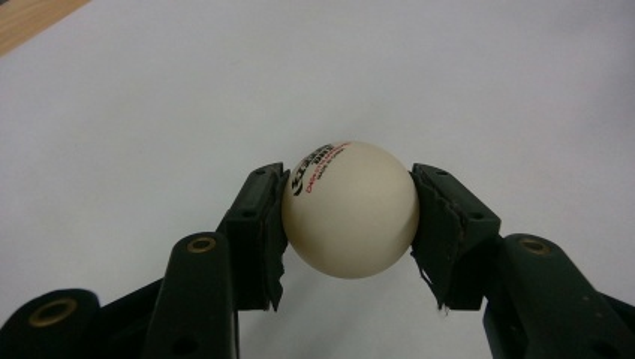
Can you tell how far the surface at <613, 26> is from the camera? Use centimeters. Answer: 23.4 cm.
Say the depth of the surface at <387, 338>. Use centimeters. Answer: 16.0 cm.
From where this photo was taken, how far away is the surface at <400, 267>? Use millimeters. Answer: 173 mm.
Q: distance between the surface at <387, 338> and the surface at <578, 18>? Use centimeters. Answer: 26.5 cm.
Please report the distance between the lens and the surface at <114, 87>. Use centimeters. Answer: 23.1 cm.
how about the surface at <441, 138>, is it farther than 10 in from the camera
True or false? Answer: False.
